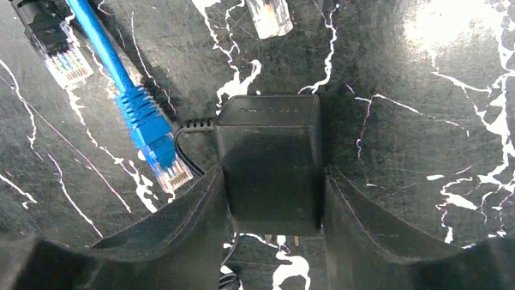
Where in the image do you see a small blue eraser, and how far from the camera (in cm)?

Small blue eraser not visible

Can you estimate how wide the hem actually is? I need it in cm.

Not found

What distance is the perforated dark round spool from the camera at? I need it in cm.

Not found

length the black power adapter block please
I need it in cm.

About 5.2 cm

